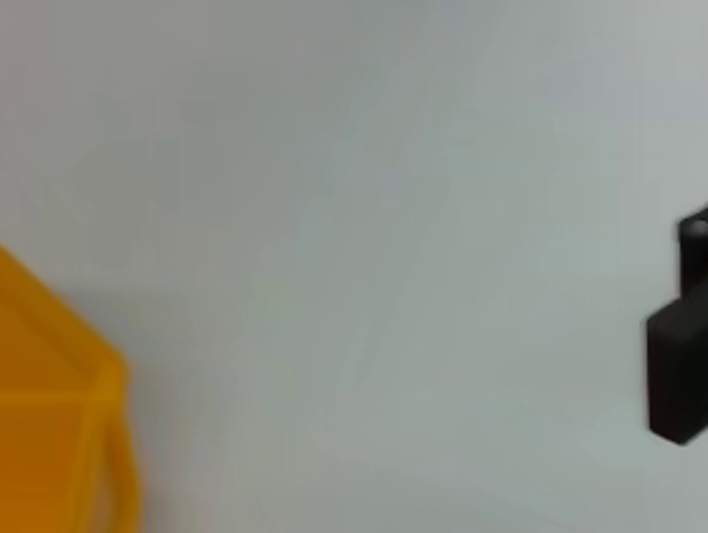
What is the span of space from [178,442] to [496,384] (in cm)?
9.7

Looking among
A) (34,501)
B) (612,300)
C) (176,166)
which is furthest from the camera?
(176,166)

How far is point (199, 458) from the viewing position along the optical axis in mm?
454

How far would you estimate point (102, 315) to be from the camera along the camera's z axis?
50.3cm

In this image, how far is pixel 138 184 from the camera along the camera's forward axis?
0.55 metres

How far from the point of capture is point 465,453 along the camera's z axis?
444 millimetres

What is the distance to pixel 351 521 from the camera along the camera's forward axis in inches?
16.90

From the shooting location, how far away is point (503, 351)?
1.557 ft

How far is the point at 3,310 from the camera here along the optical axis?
38.0 centimetres

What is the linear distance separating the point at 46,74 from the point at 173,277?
137 millimetres

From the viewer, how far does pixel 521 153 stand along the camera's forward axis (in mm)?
545

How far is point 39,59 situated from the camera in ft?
2.03

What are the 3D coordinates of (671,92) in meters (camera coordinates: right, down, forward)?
(0.112, -0.061, 0.562)

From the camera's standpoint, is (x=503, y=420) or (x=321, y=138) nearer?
(x=503, y=420)

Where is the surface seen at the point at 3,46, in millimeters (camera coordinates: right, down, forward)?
(-142, -89, 626)

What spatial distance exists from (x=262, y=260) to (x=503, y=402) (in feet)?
0.34

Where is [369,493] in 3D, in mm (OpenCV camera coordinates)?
(4, 65, 437)

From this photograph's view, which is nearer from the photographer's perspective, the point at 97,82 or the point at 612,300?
the point at 612,300

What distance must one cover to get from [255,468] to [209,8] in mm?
249

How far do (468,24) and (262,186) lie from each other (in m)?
0.12

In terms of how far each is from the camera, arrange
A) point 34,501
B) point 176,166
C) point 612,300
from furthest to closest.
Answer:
point 176,166
point 612,300
point 34,501

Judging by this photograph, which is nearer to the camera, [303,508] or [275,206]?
[303,508]

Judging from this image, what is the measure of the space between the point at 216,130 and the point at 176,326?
103 millimetres
